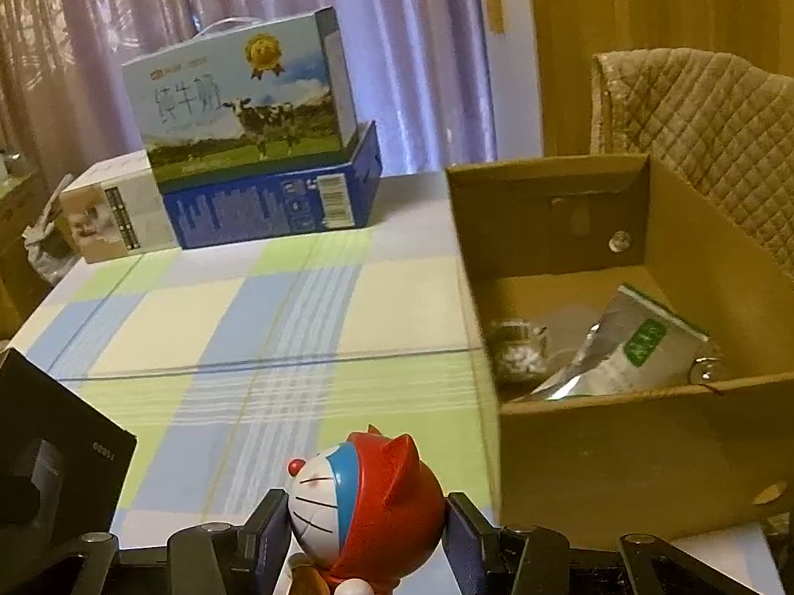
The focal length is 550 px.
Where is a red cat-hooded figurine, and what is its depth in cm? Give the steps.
Location: (365, 505)
Edges: (297, 538), (436, 544)
Size in the image = sqrt((436 - 297)^2 + (544 - 538)^2) = 139 px
True size: about 3.4 cm
Distance from the camera = focal length * true size / size in the image = 550 * 3.4 / 139 = 13.5 cm
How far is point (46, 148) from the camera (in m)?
1.666
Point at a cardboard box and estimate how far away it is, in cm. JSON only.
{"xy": [688, 460], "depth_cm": 24.7}
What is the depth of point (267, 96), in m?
0.606
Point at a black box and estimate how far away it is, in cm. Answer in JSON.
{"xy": [17, 423], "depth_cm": 18.7}
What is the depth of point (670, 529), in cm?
28.6
